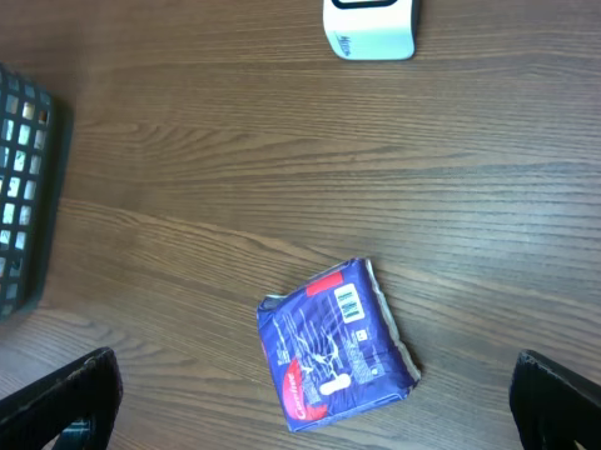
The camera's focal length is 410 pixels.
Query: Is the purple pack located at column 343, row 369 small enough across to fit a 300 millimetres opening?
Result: yes
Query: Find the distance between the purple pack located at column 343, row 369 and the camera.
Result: 0.357 metres
